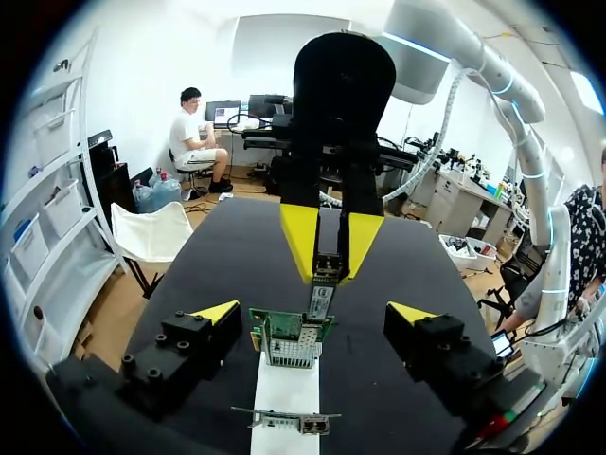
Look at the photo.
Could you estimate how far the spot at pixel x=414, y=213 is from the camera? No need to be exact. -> 238cm.
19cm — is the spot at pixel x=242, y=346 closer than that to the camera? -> No.
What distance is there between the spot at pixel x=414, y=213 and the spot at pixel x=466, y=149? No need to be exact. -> 148cm.
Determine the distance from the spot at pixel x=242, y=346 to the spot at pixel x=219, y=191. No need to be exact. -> 232cm.
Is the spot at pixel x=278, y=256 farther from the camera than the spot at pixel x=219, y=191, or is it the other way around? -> The spot at pixel x=219, y=191.
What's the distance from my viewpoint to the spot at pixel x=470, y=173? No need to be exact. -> 210cm.
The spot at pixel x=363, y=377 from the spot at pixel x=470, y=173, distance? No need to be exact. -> 306cm.
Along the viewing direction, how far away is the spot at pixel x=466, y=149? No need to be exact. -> 220cm.
